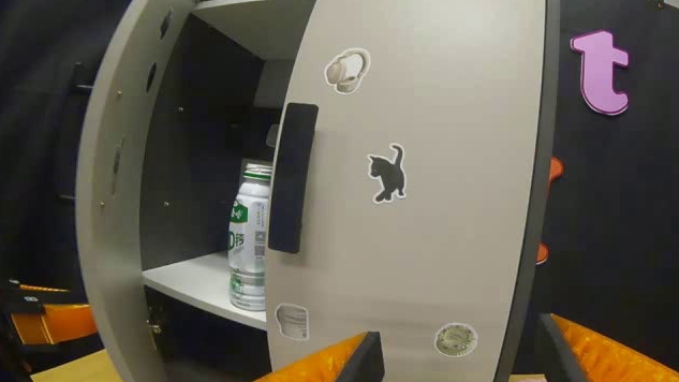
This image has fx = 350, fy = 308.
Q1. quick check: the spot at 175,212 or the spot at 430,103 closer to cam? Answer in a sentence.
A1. The spot at 175,212 and the spot at 430,103 differ in depth, and the closer of them is the spot at 430,103.

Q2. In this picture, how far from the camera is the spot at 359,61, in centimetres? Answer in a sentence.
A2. In camera coordinates, the spot at 359,61 has a depth of 27.2 cm.

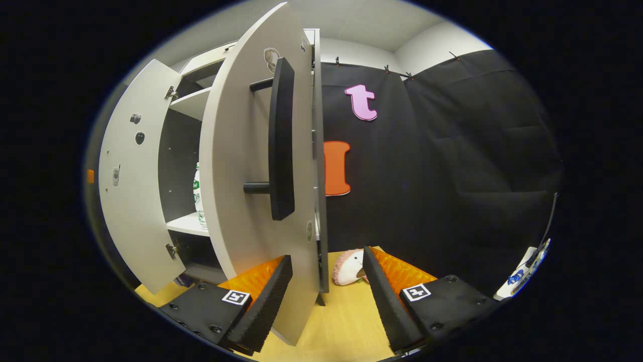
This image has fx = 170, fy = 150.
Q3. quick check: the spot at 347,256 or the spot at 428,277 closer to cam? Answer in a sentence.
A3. The spot at 347,256 and the spot at 428,277 differ in depth, and the closer of them is the spot at 428,277.

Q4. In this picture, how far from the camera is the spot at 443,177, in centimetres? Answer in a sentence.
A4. In camera coordinates, the spot at 443,177 has a depth of 73.5 cm.

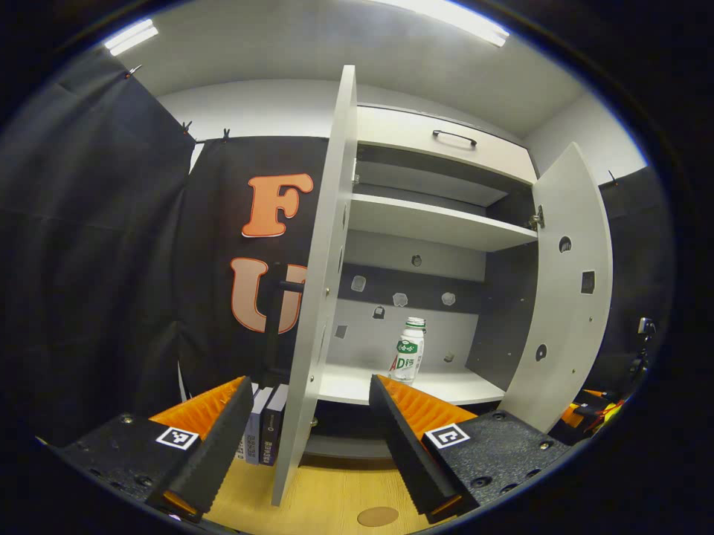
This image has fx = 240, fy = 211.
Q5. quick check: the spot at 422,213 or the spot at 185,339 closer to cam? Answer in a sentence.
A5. The spot at 422,213 and the spot at 185,339 differ in depth, and the closer of them is the spot at 422,213.

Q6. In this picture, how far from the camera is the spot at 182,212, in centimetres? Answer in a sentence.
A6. In camera coordinates, the spot at 182,212 has a depth of 81.2 cm.

